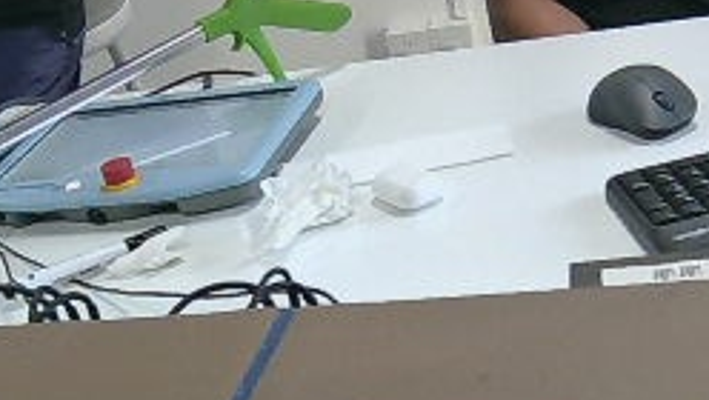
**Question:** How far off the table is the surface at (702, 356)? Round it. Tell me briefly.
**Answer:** Measured up from the table, the surface at (702, 356) is at 0.00m.

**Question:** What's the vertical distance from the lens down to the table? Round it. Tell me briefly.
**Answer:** The camera is 0.35m above the table.

